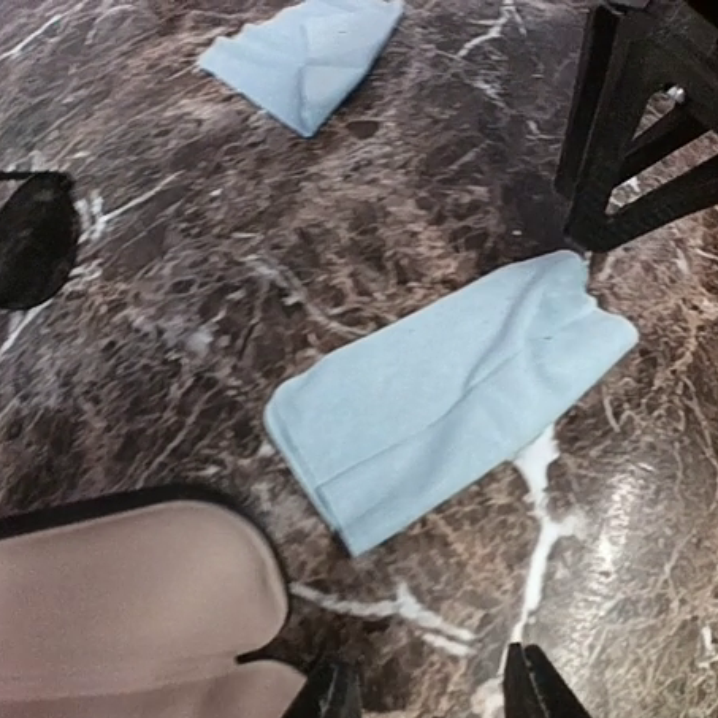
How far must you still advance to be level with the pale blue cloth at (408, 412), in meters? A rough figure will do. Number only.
0.11
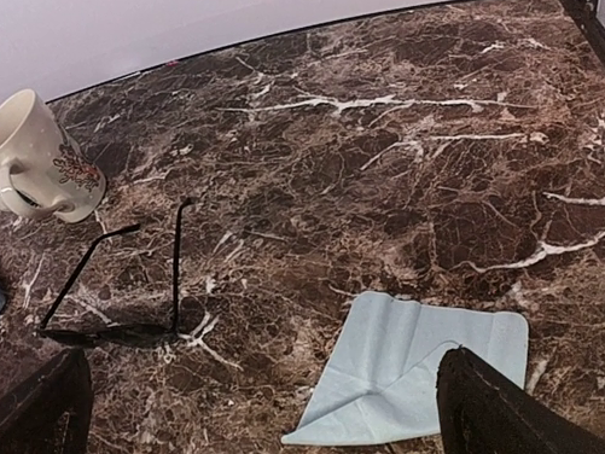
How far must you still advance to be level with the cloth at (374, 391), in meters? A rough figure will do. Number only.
0.09
